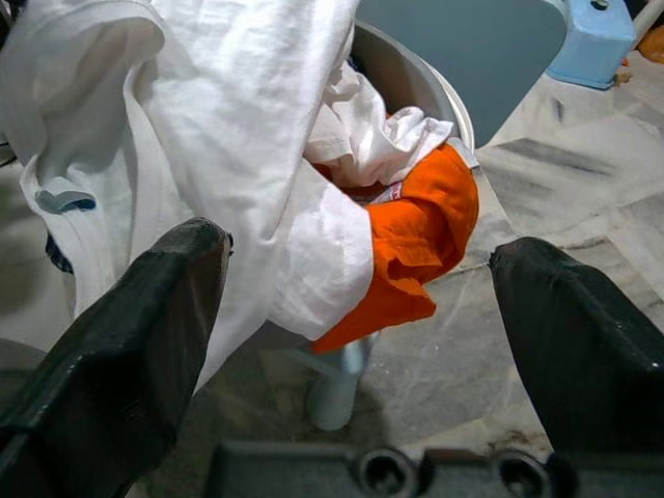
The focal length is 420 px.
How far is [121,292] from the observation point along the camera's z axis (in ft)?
0.221

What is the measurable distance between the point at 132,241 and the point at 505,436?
795 millimetres

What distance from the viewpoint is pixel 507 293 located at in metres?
0.095

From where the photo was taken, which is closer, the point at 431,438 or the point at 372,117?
the point at 372,117

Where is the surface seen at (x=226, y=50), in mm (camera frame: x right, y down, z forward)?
(-69, -129, 280)

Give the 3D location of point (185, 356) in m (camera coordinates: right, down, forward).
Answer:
(-0.026, 0.020, 0.075)

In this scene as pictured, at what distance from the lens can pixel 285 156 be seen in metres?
0.271

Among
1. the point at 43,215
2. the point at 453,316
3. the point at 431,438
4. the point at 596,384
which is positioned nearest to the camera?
the point at 596,384

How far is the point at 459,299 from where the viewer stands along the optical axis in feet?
3.067

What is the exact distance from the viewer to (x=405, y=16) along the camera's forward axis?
0.458 m

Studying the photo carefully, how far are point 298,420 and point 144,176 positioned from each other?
625 millimetres

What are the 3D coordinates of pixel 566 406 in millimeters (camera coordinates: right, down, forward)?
(41, 28, 73)

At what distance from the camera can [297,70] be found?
292mm

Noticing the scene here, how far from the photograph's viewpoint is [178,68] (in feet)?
0.885

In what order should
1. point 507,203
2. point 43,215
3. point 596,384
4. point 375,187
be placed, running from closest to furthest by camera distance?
point 596,384
point 43,215
point 375,187
point 507,203

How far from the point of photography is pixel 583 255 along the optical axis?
105.1 cm

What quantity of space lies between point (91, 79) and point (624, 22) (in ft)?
5.443

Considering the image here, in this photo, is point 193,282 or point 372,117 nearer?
point 193,282

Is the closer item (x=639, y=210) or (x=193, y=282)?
(x=193, y=282)

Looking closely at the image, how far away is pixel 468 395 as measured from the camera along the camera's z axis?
0.824m

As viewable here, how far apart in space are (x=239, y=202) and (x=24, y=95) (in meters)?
0.146

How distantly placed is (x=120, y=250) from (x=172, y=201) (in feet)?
0.134

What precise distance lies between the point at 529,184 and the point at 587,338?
122.1cm
